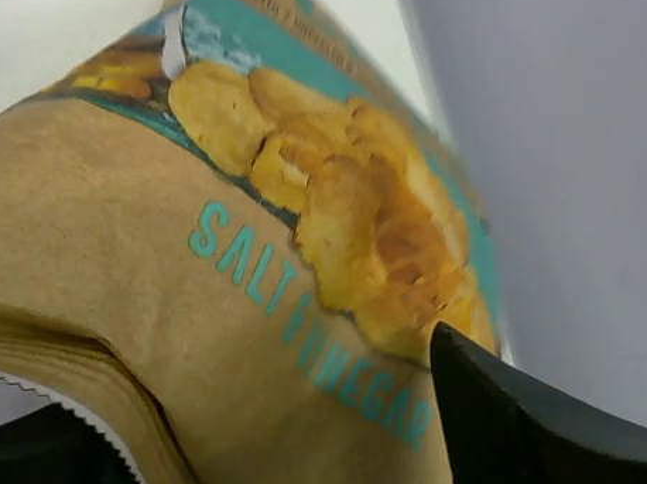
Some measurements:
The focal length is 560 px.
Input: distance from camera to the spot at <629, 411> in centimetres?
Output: 36.7 centimeters.
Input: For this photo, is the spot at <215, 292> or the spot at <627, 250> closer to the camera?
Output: The spot at <215, 292>.
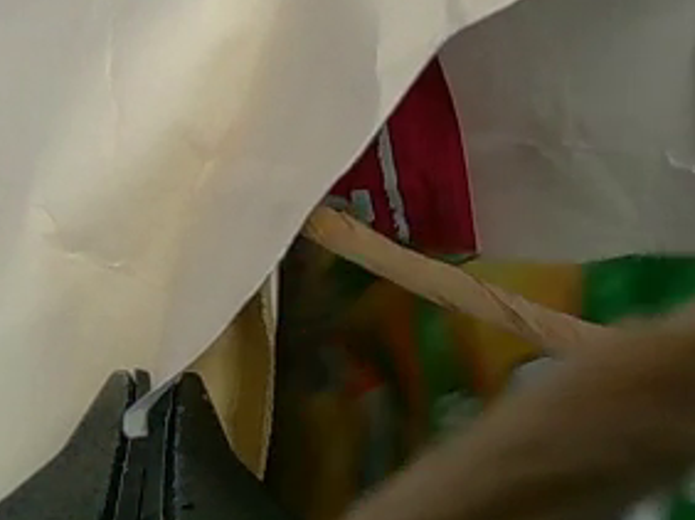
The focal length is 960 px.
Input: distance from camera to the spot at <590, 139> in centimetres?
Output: 24.3 centimeters.
